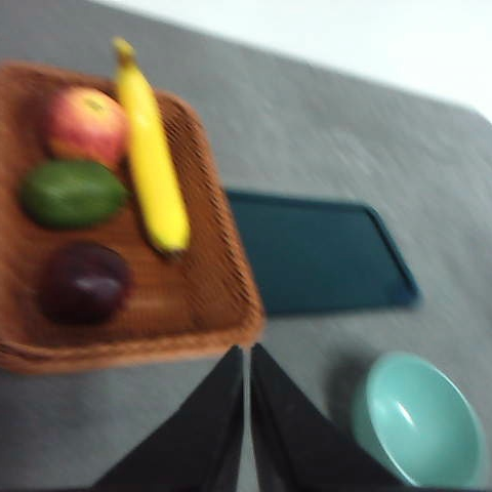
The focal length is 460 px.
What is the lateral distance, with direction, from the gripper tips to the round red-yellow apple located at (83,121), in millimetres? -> 137mm left.
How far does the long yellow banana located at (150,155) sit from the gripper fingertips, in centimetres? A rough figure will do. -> 33cm.
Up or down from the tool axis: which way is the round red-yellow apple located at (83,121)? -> Up.
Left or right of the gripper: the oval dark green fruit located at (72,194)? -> Left.
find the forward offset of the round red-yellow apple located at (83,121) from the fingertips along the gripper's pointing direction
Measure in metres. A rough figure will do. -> 0.29m.
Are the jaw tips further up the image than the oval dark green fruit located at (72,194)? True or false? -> False.
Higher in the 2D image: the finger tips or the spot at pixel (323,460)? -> The finger tips.
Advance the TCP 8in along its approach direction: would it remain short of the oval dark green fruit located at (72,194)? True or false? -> True.
